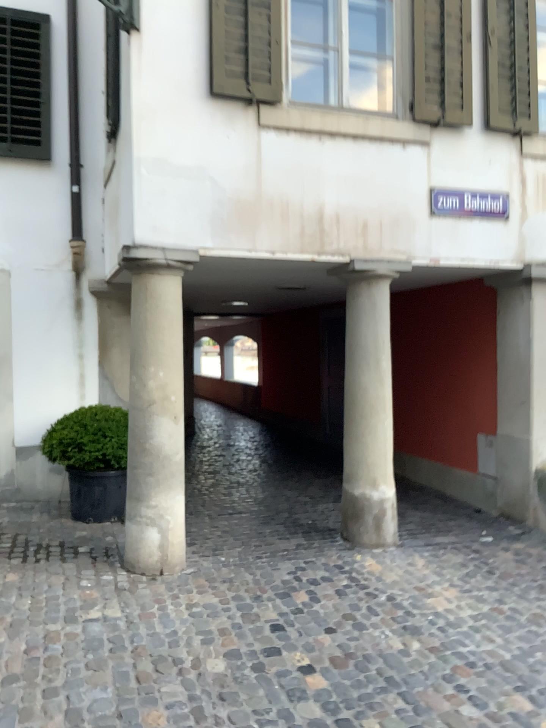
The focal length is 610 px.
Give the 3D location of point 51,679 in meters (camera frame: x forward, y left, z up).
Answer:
(2.79, 1.00, -1.47)

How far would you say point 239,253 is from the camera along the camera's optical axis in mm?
4312

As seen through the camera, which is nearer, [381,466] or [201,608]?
[201,608]

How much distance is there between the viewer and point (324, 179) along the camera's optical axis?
457 centimetres

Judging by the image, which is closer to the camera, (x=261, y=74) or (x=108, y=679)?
(x=108, y=679)

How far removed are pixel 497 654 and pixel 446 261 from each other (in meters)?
2.90

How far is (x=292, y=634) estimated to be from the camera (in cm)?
326

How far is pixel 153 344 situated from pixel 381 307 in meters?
1.78

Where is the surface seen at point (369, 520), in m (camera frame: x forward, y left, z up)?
(4.69, -0.75, -1.26)

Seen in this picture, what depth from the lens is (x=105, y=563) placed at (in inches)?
166

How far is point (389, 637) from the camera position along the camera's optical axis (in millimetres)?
3225

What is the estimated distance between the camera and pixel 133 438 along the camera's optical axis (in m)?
4.18

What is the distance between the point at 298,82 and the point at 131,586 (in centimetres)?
374

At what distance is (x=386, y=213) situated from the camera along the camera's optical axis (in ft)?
15.5

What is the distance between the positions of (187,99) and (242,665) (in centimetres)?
352

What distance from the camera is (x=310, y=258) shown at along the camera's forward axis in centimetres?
455

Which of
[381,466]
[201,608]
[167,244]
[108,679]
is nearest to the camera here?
[108,679]

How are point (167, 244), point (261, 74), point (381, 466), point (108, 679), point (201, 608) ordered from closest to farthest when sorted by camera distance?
point (108, 679)
point (201, 608)
point (167, 244)
point (261, 74)
point (381, 466)

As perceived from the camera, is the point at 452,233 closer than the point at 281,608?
No

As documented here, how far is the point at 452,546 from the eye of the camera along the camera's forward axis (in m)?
4.67

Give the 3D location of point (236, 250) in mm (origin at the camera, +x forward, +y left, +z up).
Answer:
(4301, 251, 744)

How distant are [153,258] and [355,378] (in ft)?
5.82

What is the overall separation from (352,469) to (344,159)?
2.37m
